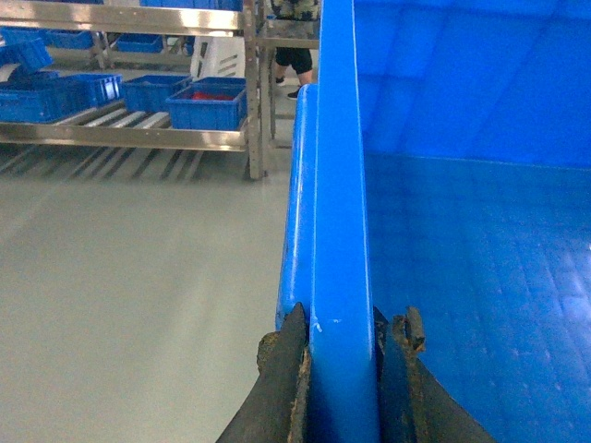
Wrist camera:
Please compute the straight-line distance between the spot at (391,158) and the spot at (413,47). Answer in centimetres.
10.3
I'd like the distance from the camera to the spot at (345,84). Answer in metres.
0.136
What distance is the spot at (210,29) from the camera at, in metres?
1.535
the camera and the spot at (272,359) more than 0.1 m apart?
nope
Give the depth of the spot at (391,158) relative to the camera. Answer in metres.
0.329
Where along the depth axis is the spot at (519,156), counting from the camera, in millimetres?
329
